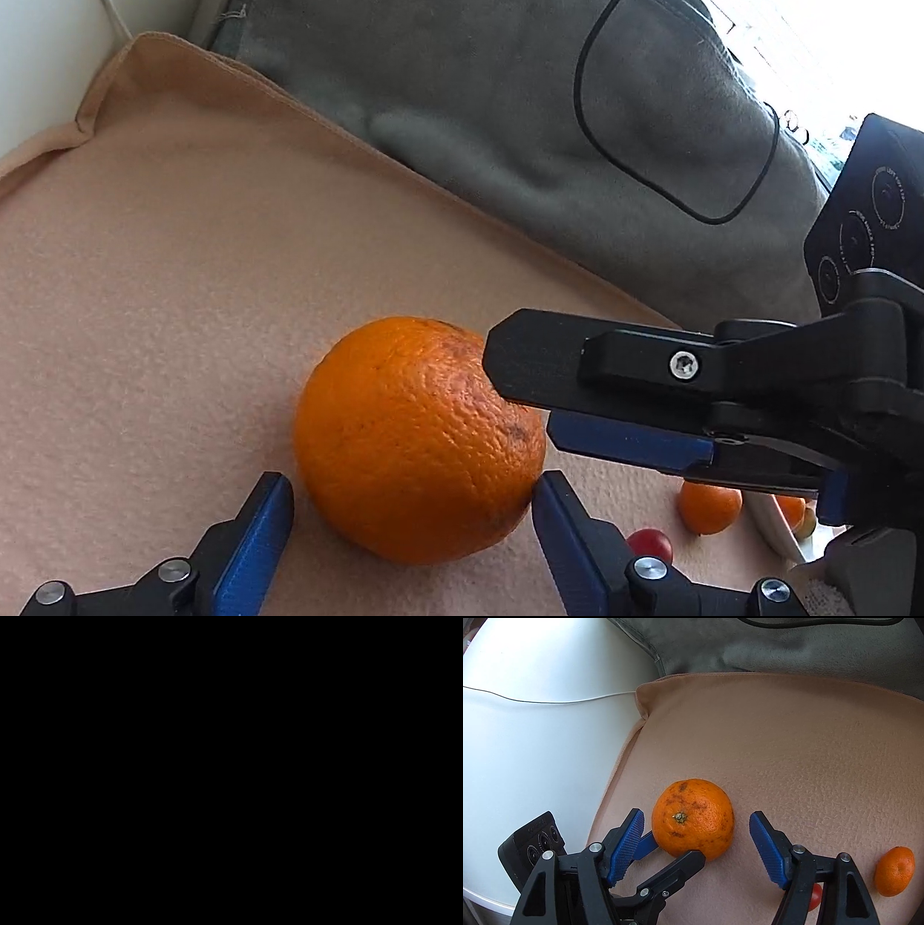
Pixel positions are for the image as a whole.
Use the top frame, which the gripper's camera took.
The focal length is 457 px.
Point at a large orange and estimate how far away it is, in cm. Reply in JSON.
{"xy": [418, 440], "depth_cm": 9.8}
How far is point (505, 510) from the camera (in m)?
0.106
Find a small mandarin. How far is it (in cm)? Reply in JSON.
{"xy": [709, 506], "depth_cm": 19.0}
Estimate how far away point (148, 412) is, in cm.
11.3
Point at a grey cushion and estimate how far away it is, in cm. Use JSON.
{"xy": [462, 53], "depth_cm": 20.9}
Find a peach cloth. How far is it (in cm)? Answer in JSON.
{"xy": [90, 350], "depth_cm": 11.2}
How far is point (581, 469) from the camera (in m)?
0.188
